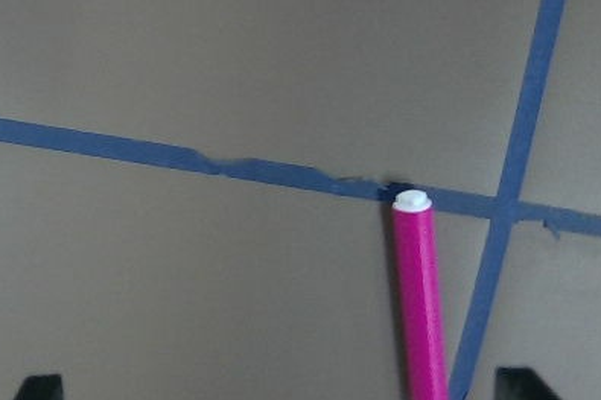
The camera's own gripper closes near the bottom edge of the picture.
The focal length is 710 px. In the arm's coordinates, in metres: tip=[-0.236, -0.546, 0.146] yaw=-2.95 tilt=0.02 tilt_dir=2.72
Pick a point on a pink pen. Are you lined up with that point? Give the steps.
Pink pen: pixel (413, 206)
Spot straight below the gripper: (245, 226)
Offset right in the picture ≈ 0.068 m
Offset up in the picture ≈ 0.010 m
Picture right, in the arm's axes = (cos(yaw), sin(yaw)) = (cos(-2.95), sin(-2.95)) = (-0.982, -0.190)
Picture up, in the arm's axes = (-sin(yaw), cos(yaw)) = (0.190, -0.982)
Move = offset right · picture right + offset up · picture up = 0.068 · (-0.982, -0.190) + 0.010 · (0.190, -0.982) = (-0.065, -0.023) m
New position = tip + move = (-0.236, -0.546) + (-0.065, -0.023) = (-0.301, -0.569) m
Length of the move = √((-0.065)² + (-0.023)²) = 0.069 m
Lined up (within 0.02 m)? 0.069 ≥ 0.02, so no
